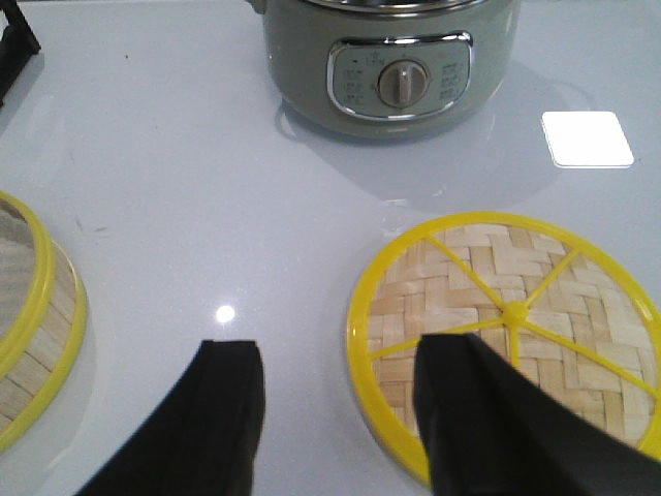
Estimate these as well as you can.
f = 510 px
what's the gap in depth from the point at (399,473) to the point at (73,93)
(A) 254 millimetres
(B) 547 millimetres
(A) 254 millimetres
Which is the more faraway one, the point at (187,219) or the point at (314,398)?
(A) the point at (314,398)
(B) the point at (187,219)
(B) the point at (187,219)
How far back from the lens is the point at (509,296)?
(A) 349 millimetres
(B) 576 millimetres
(A) 349 millimetres
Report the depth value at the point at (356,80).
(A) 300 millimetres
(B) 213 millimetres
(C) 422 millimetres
(C) 422 millimetres
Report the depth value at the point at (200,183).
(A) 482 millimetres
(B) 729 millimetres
(A) 482 millimetres
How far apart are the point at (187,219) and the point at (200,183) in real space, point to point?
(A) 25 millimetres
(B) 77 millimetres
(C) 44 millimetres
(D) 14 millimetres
(C) 44 millimetres
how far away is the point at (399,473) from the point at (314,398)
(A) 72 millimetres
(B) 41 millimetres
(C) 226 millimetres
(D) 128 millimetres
(A) 72 millimetres
